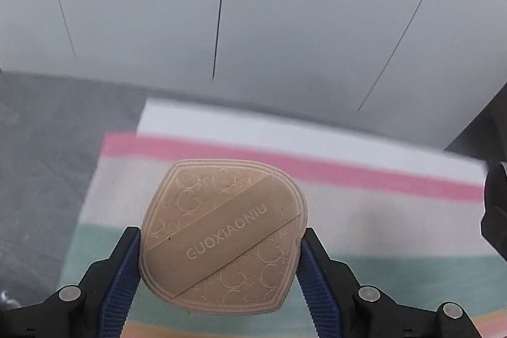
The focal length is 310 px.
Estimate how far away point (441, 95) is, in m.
0.74
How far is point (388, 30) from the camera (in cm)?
62.5
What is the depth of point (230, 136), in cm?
35.3
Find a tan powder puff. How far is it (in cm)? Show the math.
Location: (223, 233)
Edges: (141, 231), (301, 242)
Apparent span = √((301 − 141)² + (242 − 231)²) = 160 px
True span ≈ 6.0 cm
Distance from the camera = focal length × true span ÷ apparent span = 310 × 6.0 ÷ 160 = 11.6 cm
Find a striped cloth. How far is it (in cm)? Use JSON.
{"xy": [392, 218], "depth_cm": 31.1}
